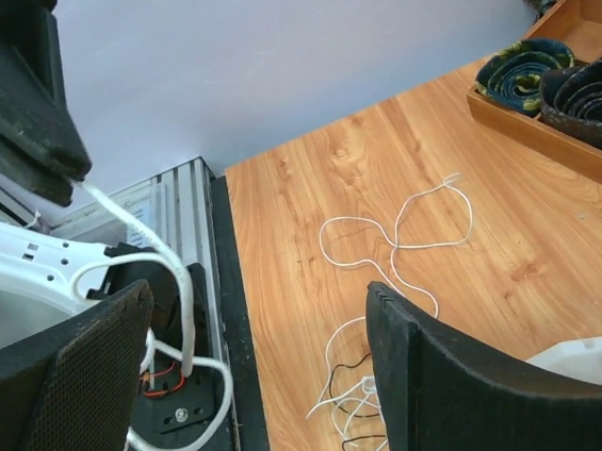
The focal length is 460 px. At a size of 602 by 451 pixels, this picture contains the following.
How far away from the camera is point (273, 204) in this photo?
60.9cm

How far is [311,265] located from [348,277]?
0.160 feet

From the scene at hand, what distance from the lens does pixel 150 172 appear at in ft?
2.384

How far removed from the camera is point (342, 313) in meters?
0.482

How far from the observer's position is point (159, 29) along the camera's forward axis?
0.566 m

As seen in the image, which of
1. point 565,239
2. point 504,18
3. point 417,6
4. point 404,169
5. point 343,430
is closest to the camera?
point 343,430

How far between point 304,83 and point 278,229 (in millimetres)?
229

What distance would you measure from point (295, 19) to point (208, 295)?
36.9 cm

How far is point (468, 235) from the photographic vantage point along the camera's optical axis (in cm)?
48.8

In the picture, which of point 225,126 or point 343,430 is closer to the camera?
point 343,430

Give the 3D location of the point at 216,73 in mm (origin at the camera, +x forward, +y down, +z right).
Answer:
(628, -209, -116)

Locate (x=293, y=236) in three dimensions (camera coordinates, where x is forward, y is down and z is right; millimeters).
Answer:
(566, 14, -10)

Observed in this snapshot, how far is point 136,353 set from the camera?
0.129m

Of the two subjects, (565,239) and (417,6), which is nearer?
(565,239)

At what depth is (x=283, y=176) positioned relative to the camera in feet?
2.087

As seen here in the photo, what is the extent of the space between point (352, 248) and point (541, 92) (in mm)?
248

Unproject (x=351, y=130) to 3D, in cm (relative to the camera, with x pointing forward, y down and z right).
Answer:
(64.5, -13.3, 6.9)

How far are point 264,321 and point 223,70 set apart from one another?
348mm

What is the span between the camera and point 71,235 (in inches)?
28.32

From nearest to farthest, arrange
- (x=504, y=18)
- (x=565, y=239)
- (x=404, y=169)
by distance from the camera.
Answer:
(x=565, y=239)
(x=404, y=169)
(x=504, y=18)

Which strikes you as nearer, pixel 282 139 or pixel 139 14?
pixel 139 14

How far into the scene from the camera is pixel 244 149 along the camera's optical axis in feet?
2.399

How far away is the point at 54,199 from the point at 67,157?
0.013 meters
